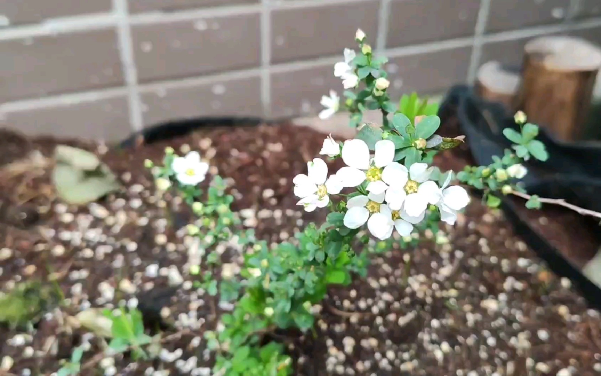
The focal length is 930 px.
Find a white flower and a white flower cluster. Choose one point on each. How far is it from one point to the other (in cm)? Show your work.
White flower: at (369, 166), depth: about 22.6 cm
White flower cluster: at (382, 188), depth: about 21.9 cm
Difference across the image: about 0.6 cm
Depth difference = 22.6 - 21.9 = 0.7 cm
Total distance = sqrt(difference across the image^2 + depth difference^2) = sqrt(0.6^2 + 0.7^2) = 0.9 cm
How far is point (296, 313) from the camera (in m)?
0.305
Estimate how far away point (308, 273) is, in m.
0.283
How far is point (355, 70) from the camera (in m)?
0.289
